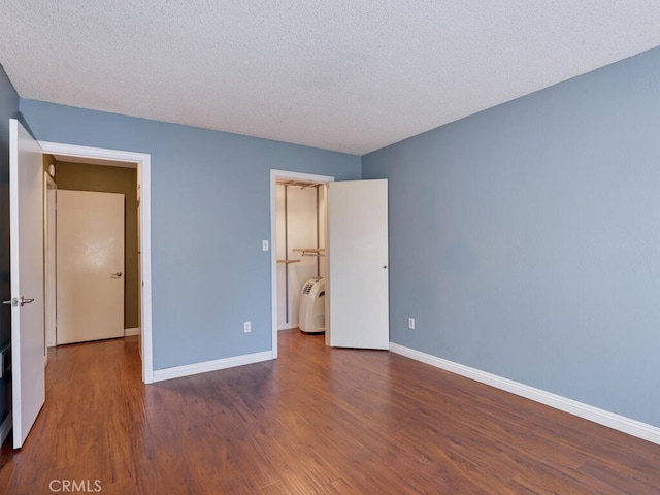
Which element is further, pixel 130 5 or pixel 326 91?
pixel 326 91

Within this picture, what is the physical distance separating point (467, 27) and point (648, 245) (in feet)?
5.55

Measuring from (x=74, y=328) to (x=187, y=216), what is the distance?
2.63 meters

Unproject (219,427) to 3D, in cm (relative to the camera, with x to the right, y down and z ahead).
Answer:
(-74, 121, 243)

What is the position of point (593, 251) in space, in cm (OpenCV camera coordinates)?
(179, 2, 246)

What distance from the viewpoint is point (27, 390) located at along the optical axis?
2.28 m

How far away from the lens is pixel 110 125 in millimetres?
3143

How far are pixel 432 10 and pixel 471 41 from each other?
414 millimetres

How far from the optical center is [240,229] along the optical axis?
377 cm

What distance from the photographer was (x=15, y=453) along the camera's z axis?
6.91ft

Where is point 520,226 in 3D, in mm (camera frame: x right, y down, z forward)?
(1526, -170, 2906)

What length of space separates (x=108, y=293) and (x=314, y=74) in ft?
13.7

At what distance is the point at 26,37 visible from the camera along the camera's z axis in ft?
6.68

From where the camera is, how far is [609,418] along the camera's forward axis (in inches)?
93.1

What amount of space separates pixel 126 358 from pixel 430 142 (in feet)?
13.2

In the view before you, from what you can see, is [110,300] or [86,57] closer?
[86,57]

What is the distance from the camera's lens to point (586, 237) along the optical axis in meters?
2.49

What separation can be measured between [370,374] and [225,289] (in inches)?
65.3

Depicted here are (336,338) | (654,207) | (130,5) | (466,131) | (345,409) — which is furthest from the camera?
(336,338)

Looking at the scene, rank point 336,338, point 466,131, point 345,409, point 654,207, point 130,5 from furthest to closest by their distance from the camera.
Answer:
point 336,338, point 466,131, point 345,409, point 654,207, point 130,5

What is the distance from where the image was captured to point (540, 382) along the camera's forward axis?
2.76m

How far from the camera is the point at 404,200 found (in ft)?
13.3

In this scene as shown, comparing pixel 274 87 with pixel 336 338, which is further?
pixel 336 338
